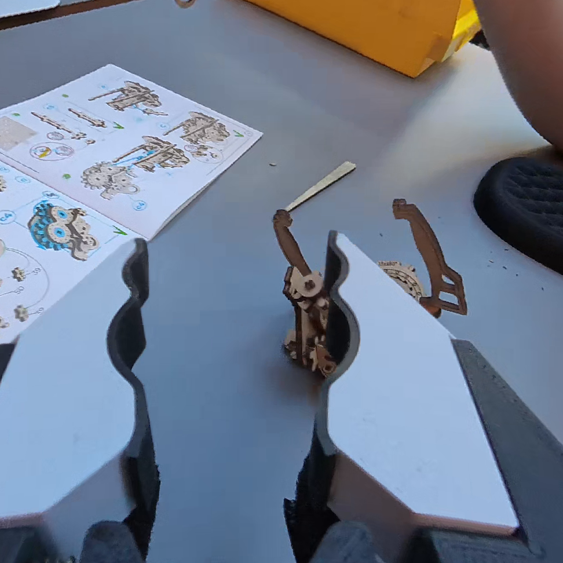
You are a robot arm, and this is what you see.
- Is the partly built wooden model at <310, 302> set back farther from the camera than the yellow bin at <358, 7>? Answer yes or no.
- No
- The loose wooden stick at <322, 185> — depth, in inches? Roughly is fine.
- 13 inches
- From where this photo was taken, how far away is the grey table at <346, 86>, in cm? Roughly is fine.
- 47 centimetres
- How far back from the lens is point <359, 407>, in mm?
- 79 millimetres
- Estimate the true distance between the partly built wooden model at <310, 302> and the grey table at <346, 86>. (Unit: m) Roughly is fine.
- 0.36 metres
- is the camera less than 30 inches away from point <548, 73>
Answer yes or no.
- Yes
